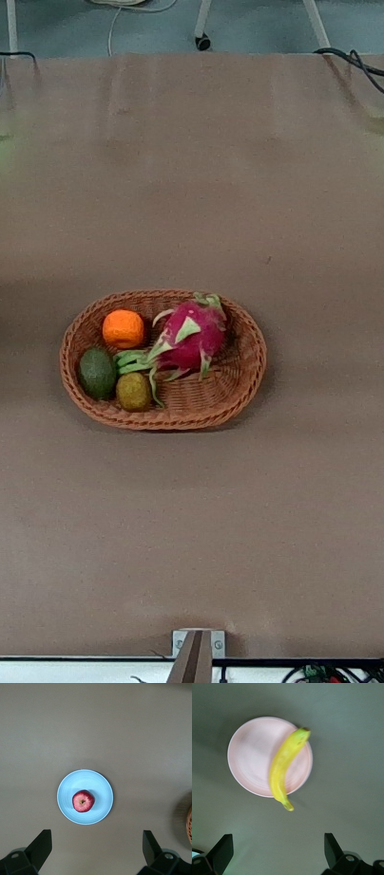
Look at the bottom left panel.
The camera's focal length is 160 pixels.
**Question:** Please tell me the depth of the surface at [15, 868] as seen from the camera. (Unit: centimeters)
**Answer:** That's 9.7 centimeters.

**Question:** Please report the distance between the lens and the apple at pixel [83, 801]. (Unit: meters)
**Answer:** Somewhere near 0.498 meters.

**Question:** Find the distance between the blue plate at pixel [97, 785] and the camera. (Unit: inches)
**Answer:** Depth: 22.2 inches.

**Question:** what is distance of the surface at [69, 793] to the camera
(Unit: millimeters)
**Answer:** I'd say 576 millimeters.

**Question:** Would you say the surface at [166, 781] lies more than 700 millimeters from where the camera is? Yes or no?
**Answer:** No

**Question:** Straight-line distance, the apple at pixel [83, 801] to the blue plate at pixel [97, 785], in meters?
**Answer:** roughly 0.094 meters

